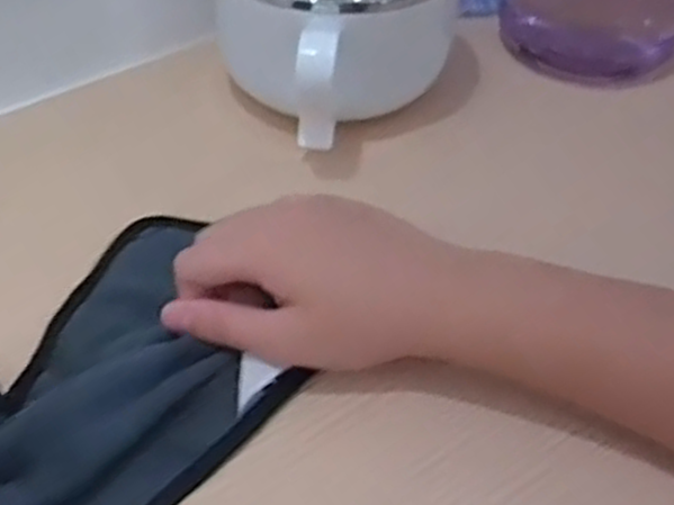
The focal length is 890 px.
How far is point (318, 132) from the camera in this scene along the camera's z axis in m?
0.526

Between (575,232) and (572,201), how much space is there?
0.033 metres

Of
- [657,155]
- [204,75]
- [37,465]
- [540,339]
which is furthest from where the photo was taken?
[657,155]

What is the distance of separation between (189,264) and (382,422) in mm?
118

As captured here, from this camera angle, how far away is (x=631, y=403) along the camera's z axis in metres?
0.397

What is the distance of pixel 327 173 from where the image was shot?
0.538 m

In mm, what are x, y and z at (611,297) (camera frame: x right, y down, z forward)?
(121, 20, 407)

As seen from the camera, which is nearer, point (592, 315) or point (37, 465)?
point (37, 465)

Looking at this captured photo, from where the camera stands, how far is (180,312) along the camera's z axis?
16.58 inches

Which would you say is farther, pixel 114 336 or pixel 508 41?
pixel 508 41

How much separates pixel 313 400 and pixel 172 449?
0.232ft

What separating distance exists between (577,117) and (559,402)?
1.353 ft

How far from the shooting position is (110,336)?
42.2 centimetres

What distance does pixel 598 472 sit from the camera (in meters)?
0.404

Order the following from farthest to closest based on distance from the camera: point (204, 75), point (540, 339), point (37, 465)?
point (204, 75) > point (540, 339) > point (37, 465)

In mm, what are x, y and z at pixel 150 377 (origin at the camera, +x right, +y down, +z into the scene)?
(-86, 58, 401)

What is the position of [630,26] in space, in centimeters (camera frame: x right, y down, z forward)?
(21.6, -16.7, 69.0)

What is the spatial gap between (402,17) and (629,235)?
372 mm

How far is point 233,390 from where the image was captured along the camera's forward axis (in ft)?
1.340

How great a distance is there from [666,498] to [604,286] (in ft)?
0.316

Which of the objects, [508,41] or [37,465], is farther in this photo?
[508,41]

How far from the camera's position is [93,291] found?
453 mm

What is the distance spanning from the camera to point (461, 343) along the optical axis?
0.407 m
